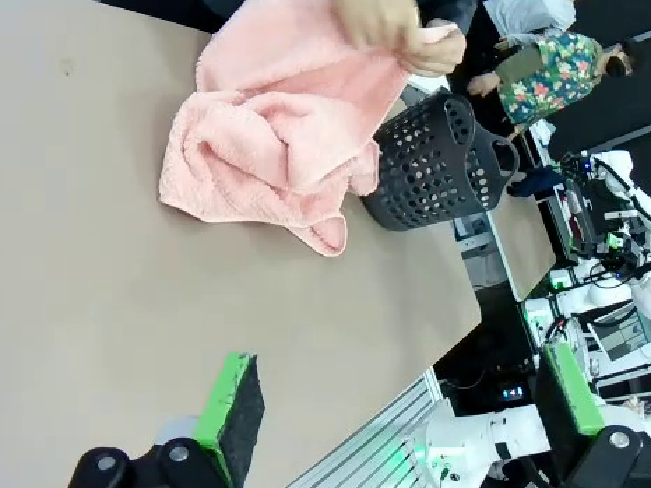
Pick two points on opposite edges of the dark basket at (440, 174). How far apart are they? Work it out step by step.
Real span ≈ 24.5 cm
Opposite edges: (383, 225), (477, 125)
Span in the image = √((477 - 383)² + (225 - 125)²) = 137 px
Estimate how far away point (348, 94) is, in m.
0.66
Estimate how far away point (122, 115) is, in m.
0.48
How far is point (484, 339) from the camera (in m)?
2.19
